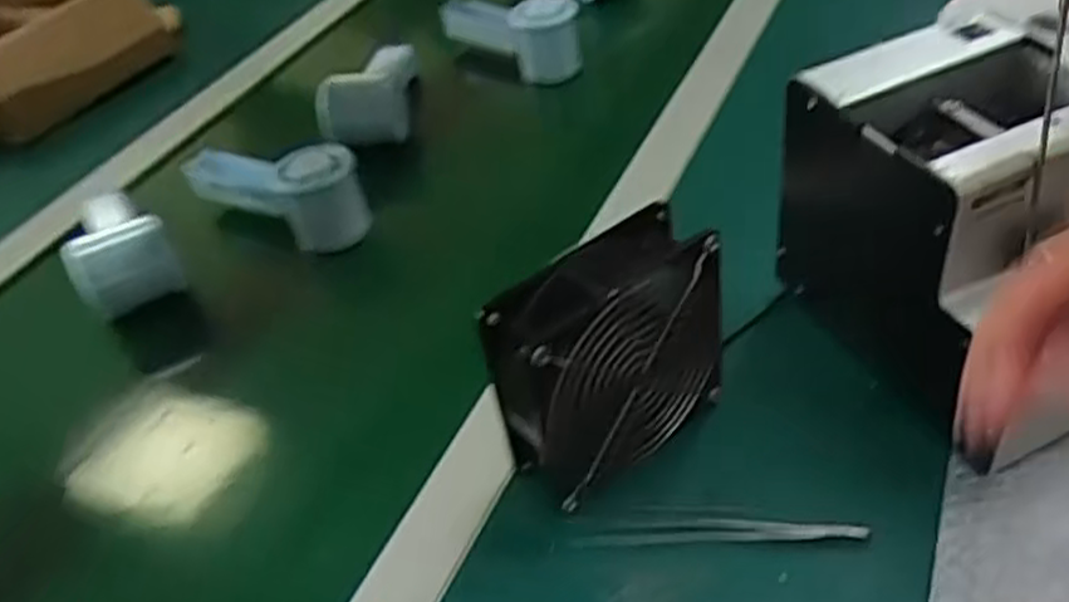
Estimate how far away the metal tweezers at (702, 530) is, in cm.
44.9
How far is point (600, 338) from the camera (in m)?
0.437
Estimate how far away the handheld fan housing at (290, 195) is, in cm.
69.4
